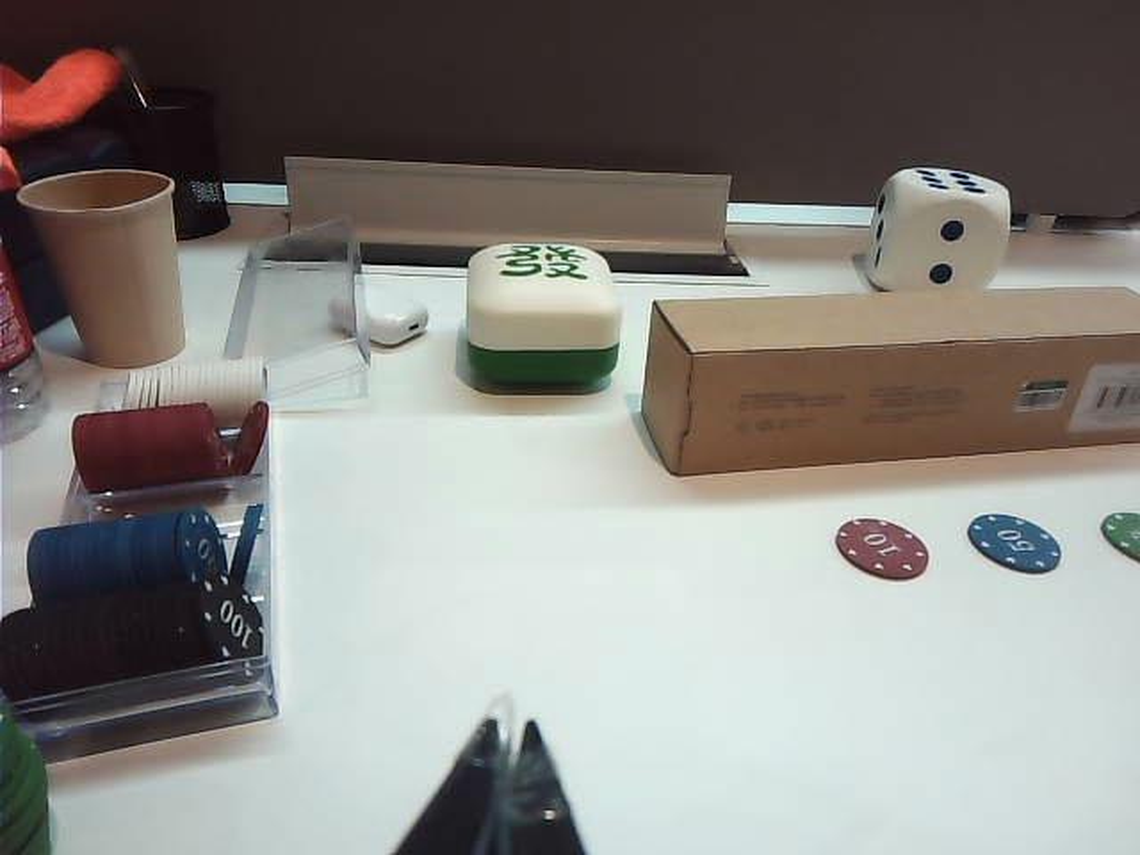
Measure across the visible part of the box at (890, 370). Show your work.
Actual size ~ 9.0 cm
Endpoints: (888, 292), (894, 460)
Size in pixels = sqrt((894 - 888)**2 + (460 - 292)**2) = 168 px
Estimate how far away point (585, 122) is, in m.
0.686
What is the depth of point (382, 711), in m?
0.271
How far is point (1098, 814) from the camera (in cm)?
25.2
